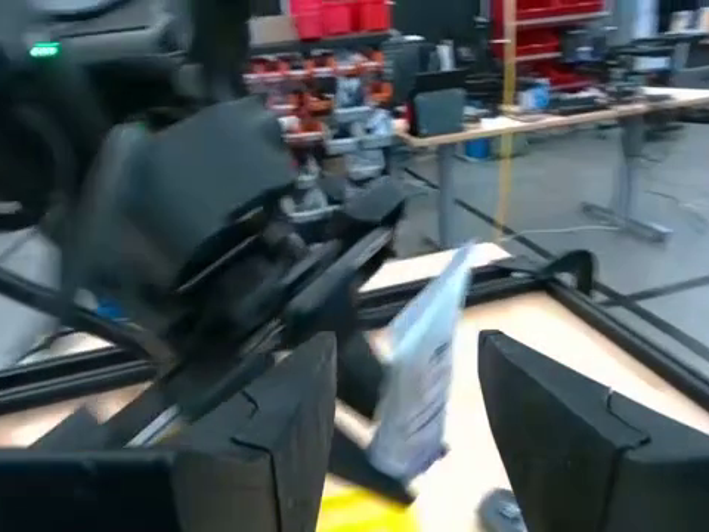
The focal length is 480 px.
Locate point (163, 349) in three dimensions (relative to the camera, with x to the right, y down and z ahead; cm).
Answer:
(-7.1, 3.1, 17.8)

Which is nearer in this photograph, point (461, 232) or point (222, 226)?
point (222, 226)

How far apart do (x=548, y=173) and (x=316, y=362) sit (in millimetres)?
4362

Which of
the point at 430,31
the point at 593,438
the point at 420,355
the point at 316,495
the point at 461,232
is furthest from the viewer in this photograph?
the point at 430,31

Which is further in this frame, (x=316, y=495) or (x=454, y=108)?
(x=454, y=108)

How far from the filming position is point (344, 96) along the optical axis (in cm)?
207.7

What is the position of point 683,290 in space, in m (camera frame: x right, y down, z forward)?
(1.534, 0.113, 2.197)

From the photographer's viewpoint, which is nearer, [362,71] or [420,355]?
[420,355]

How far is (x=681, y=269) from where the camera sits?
7.756 feet

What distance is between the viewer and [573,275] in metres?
0.676

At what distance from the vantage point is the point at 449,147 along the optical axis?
8.096 feet

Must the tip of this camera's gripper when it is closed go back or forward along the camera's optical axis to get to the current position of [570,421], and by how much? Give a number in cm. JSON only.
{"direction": "back", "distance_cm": 4.2}

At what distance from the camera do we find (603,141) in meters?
4.872

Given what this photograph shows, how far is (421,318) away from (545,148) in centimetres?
521.9

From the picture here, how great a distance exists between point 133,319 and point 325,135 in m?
2.038

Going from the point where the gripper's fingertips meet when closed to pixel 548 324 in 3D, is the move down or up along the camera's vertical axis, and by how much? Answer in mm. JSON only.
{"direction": "down", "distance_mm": 53}

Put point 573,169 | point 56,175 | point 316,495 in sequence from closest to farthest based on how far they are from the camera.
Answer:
point 316,495 → point 56,175 → point 573,169

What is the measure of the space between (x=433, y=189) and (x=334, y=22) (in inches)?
71.94

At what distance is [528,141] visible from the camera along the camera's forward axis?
16.670 feet

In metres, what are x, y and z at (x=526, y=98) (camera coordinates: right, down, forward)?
(0.858, -0.835, 2.374)

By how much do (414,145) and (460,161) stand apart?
2.613 m

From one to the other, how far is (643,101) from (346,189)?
1590 millimetres

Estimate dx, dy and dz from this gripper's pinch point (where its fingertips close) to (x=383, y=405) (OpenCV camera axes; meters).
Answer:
(-0.002, 0.028, 0.055)

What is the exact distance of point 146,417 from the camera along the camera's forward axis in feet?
0.538

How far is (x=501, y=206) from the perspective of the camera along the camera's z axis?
11.350 feet

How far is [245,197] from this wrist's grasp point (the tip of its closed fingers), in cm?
7.2

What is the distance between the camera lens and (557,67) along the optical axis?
479.2cm
